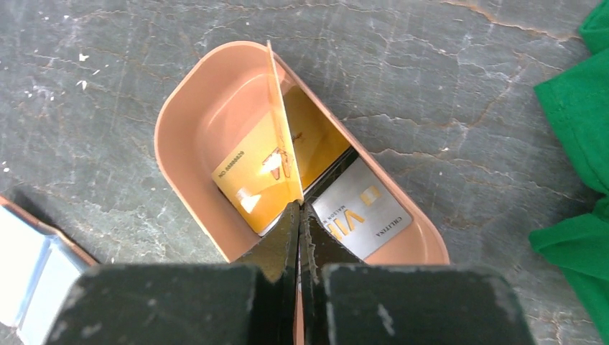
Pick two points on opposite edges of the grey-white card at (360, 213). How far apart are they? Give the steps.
Physical size ≈ 4.8 cm
Edge pixels: (333, 182), (385, 242)
Size in pixels = √((385 - 333)² + (242 - 182)²) = 79 px
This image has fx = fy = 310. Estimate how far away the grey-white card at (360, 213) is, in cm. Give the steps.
Distance = focal length × physical size / size in pixels = 310 × 4.8 / 79 = 18.8 cm
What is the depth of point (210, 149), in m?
0.23
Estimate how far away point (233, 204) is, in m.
0.21
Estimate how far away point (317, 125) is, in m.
0.19
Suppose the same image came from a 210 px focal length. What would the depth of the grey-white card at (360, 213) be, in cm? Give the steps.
Distance = focal length × physical size / size in pixels = 210 × 4.8 / 79 = 12.8 cm
